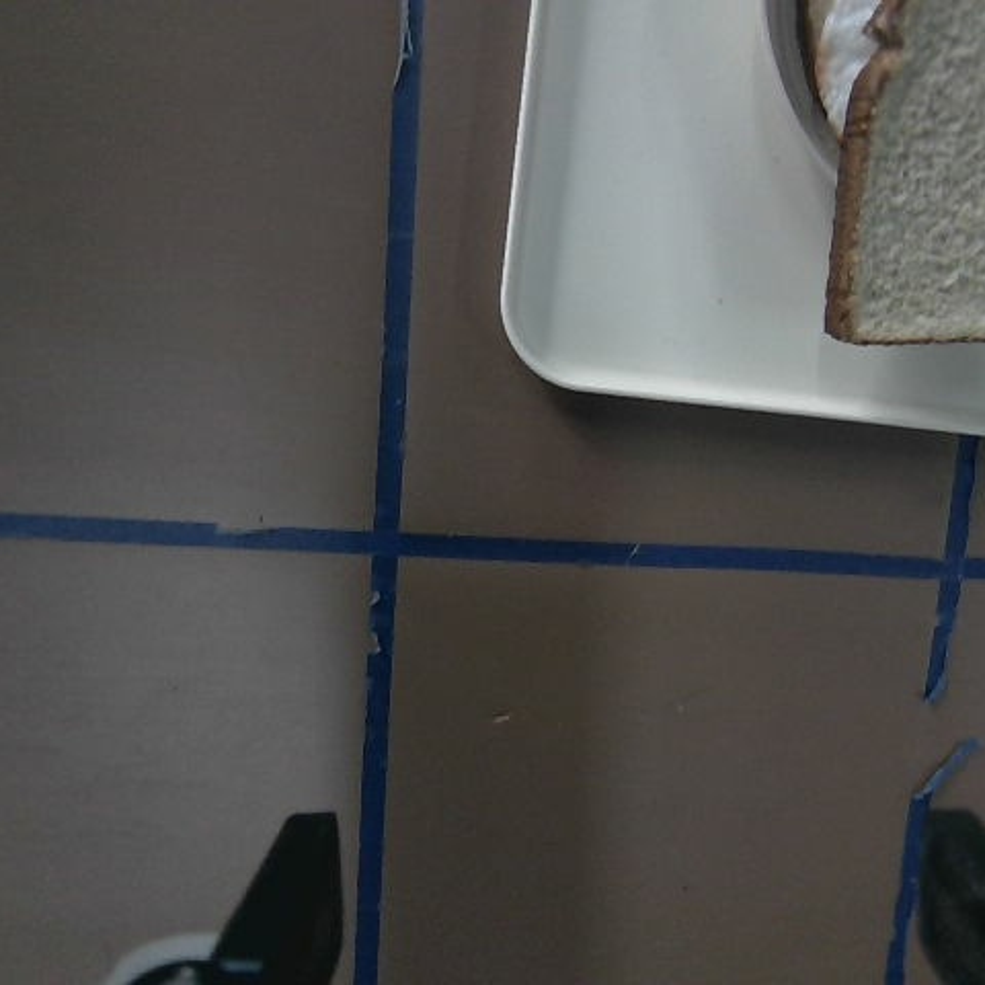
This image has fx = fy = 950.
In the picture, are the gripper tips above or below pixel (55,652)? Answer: below
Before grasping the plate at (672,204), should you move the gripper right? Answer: yes
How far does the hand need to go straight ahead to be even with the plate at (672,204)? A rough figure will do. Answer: 0.23m
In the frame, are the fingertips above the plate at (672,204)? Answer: no
